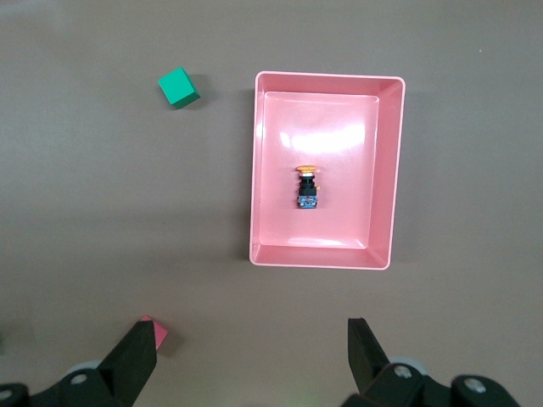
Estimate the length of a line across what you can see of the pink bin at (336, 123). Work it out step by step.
Physical size ≈ 31.9 cm
Edge pixels: (323, 266), (330, 75)
Size in pixels = √((330 − 323)² + (266 − 75)²) = 191 px
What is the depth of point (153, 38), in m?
0.608
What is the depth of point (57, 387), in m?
0.101
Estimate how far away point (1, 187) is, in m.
0.649
